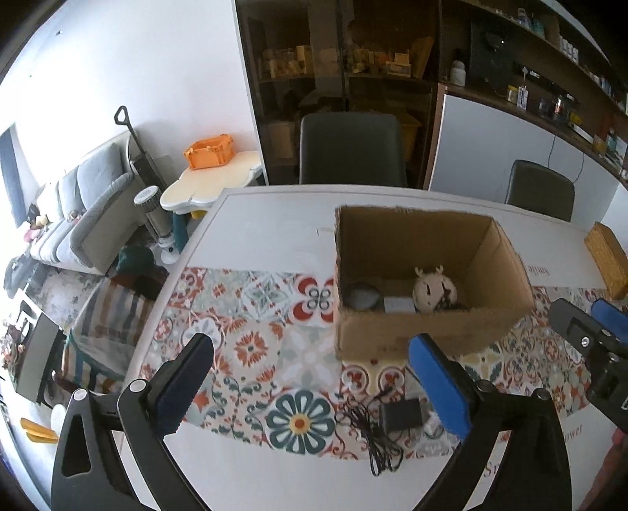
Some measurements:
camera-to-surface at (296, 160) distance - 119.5 cm.
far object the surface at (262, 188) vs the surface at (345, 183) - The surface at (345, 183).
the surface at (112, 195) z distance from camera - 125.6 cm.
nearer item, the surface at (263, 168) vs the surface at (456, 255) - The surface at (456, 255).
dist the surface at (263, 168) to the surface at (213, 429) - 120.8 cm.
